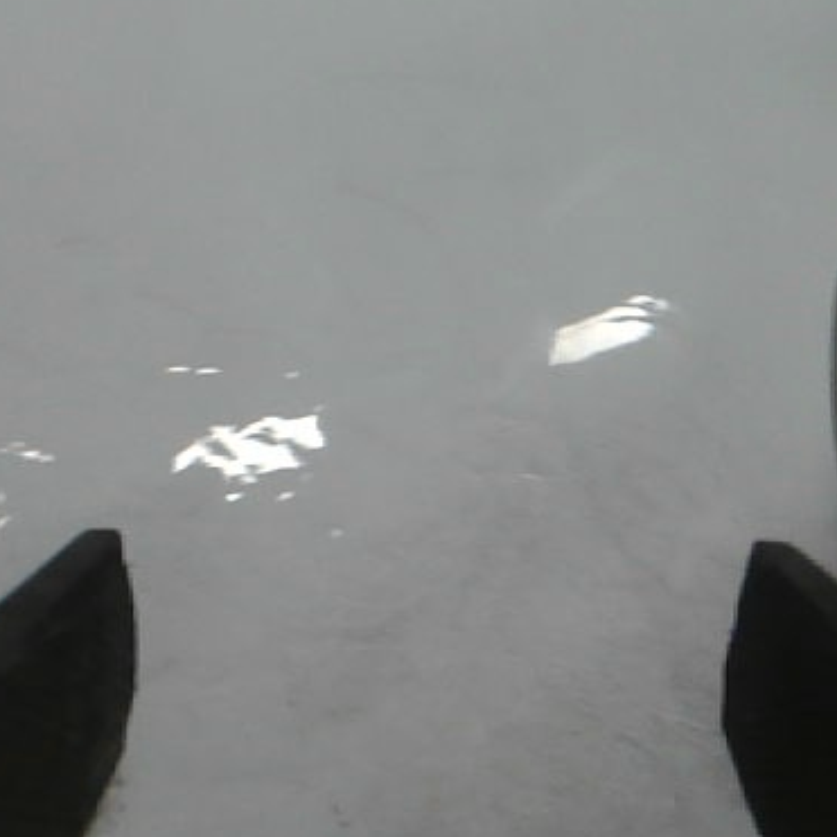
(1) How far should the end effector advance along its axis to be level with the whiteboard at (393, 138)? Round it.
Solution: About 13 centimeters.
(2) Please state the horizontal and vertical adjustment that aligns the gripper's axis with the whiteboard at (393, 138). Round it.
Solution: Left by 1 centimeter, up by 2 centimeters.
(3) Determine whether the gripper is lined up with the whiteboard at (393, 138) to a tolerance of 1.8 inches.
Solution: Yes.
